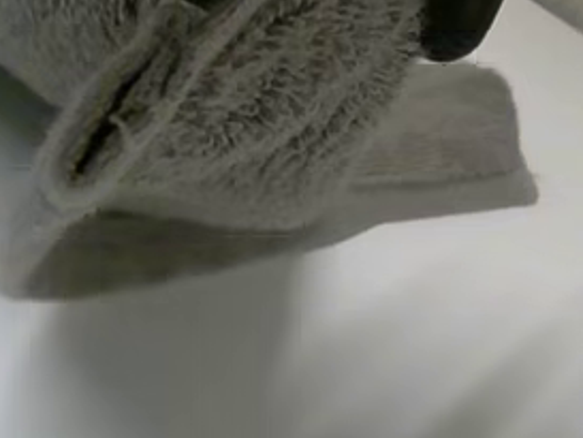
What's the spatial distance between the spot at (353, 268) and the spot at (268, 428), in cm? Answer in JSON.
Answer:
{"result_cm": 8.8}
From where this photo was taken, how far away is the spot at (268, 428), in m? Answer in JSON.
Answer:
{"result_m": 0.291}
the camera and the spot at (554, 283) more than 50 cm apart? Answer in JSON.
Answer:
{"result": false}
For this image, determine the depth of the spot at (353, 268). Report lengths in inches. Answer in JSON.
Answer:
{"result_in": 14.0}
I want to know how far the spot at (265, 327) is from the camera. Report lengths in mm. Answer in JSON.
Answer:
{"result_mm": 318}
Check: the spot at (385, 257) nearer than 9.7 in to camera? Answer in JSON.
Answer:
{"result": false}
